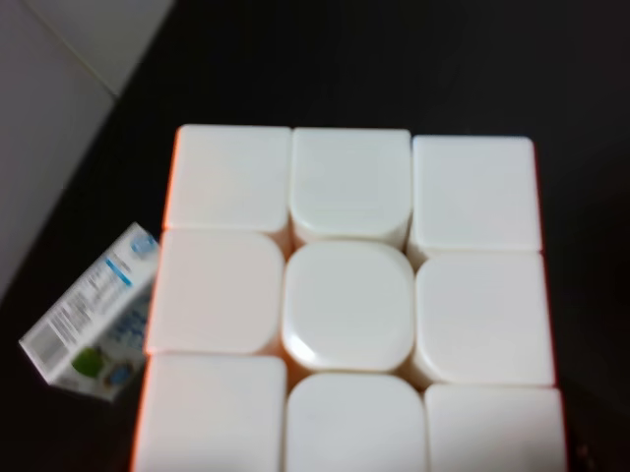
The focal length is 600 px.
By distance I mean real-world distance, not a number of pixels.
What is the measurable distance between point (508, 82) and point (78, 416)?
38.2 cm

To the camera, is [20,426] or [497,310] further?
[20,426]

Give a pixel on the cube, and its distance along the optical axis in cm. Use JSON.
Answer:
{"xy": [349, 306], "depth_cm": 8.1}

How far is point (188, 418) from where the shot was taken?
7.6 centimetres

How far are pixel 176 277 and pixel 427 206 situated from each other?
0.038 meters

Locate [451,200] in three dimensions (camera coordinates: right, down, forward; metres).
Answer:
(0.020, -0.006, 0.090)

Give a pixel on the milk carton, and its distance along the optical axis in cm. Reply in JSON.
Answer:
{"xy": [94, 329], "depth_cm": 36.2}

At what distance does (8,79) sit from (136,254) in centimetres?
22.2

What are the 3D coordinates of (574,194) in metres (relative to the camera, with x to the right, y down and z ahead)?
(0.159, -0.028, 0.376)

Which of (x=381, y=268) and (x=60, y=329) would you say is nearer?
(x=381, y=268)

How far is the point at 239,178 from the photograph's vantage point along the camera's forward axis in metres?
0.092

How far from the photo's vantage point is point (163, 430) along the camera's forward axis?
0.076 metres

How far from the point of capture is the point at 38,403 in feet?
1.416

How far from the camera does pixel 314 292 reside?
82 millimetres

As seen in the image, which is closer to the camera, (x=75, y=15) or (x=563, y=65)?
(x=563, y=65)

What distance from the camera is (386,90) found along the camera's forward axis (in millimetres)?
457

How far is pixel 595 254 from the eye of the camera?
1.172ft

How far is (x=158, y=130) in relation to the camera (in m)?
0.512
